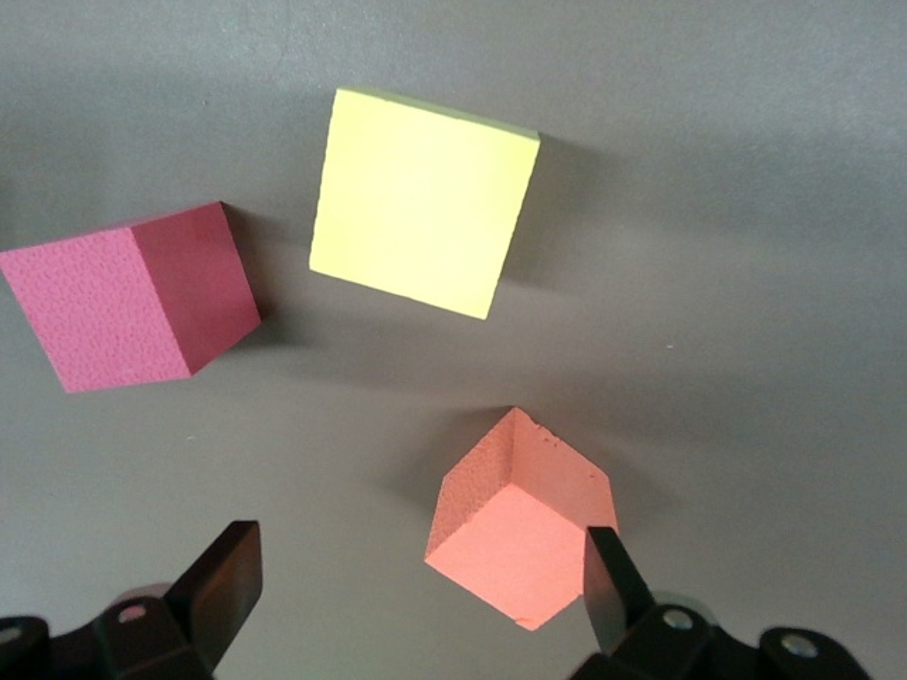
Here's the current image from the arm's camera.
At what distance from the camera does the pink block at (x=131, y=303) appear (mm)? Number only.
203
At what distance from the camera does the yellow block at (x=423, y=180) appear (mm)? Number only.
170
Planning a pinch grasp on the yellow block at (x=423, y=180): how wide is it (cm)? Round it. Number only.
6
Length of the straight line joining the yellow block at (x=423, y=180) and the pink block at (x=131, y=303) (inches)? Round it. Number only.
5
